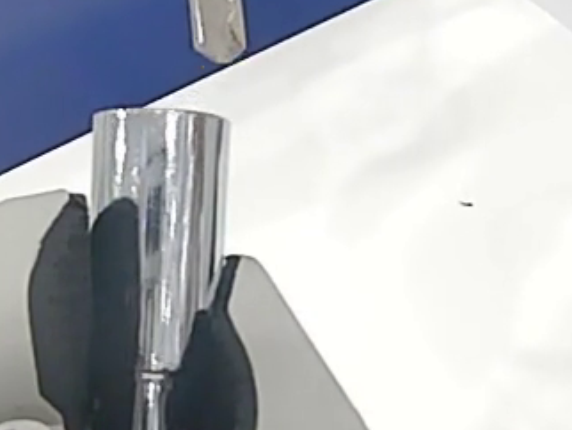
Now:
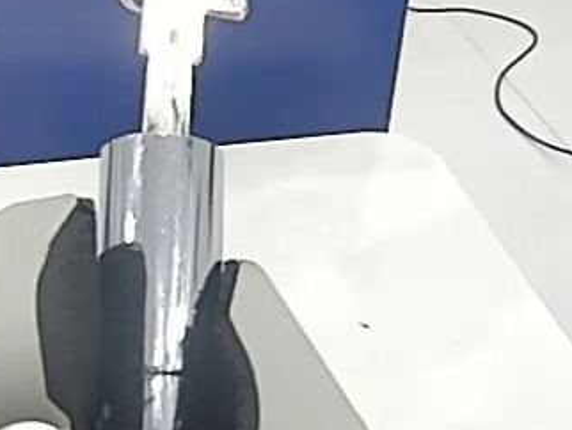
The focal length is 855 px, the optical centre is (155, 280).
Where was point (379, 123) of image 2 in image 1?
out of view
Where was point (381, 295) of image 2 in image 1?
[475, 160]
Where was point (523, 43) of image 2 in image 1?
out of view
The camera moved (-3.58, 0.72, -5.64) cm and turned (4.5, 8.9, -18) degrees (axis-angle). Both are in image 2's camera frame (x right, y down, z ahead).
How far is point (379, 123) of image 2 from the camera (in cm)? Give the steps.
Same point in image 1: out of view, so can't triangulate
Depth by eye ≈ 75.3 cm
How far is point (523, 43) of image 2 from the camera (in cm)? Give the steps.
Same point in image 1: out of view, so can't triangulate
Depth by eye ≈ 214.6 cm
